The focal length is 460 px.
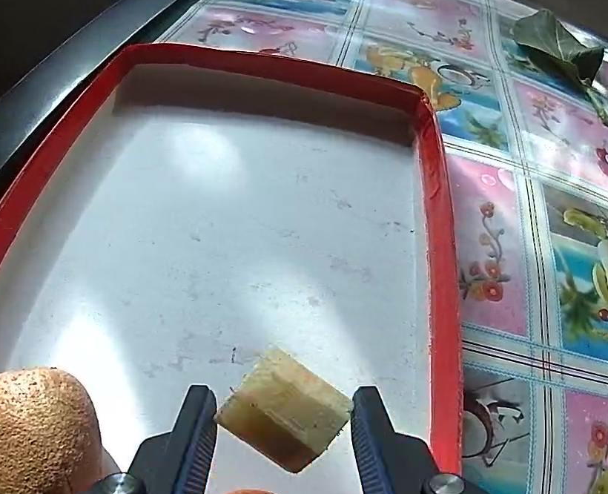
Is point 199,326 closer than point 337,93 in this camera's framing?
Yes

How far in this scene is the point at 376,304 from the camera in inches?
8.12

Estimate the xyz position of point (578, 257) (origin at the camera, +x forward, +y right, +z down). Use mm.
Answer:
(249, 172, 3)

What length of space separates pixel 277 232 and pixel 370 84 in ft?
0.41

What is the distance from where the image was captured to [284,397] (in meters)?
0.11

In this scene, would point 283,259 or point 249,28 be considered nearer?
point 283,259

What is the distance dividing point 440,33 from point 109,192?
1.197 feet

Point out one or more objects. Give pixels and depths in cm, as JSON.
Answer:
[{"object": "pale banana chunk", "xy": [284, 416], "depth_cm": 10.4}, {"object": "red-rimmed white tray", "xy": [445, 239], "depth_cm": 20.4}, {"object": "brown kiwi", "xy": [33, 435], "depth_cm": 11.2}]

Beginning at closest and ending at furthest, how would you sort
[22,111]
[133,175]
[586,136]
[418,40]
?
[133,175]
[22,111]
[586,136]
[418,40]

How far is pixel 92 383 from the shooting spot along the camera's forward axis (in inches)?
6.44

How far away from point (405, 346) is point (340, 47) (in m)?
0.27

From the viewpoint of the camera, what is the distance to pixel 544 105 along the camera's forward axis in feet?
1.19

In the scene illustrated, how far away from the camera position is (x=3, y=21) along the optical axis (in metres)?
1.29

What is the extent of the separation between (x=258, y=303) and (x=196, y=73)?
0.17 m

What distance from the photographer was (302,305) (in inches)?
7.90

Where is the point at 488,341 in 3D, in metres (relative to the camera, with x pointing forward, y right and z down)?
(0.205, 0.090, 0.044)

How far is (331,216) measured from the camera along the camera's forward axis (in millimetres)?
236

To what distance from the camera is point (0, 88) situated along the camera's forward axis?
152.8cm
